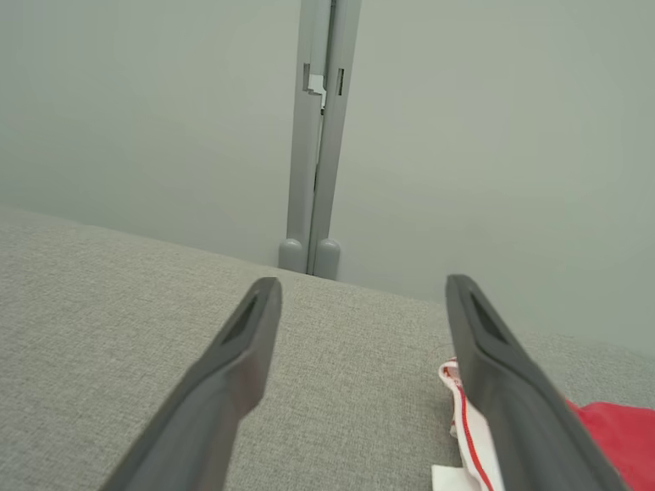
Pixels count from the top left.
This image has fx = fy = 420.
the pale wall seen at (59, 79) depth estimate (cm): 63.1
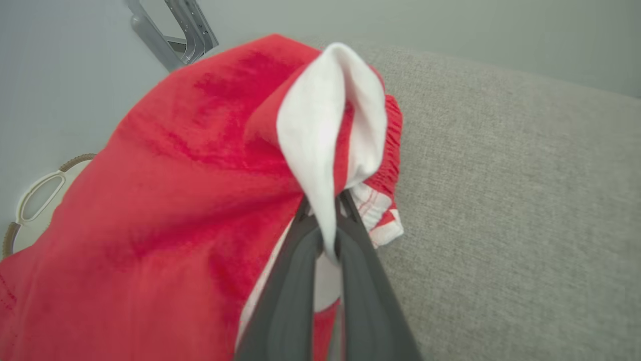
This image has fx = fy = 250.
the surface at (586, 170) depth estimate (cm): 10.8
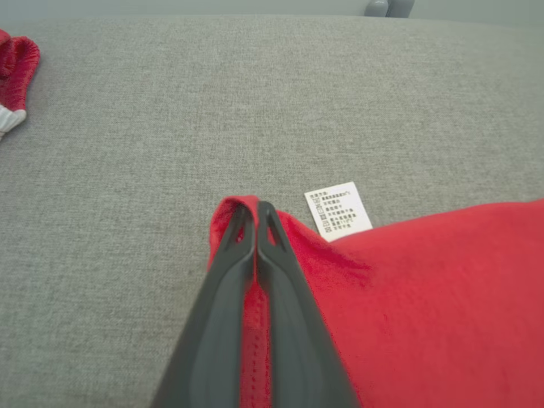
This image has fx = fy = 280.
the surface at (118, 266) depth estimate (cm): 11.4
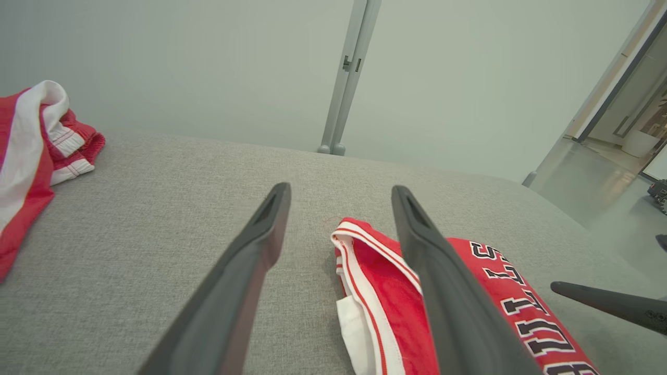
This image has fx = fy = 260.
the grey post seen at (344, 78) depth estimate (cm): 67.8
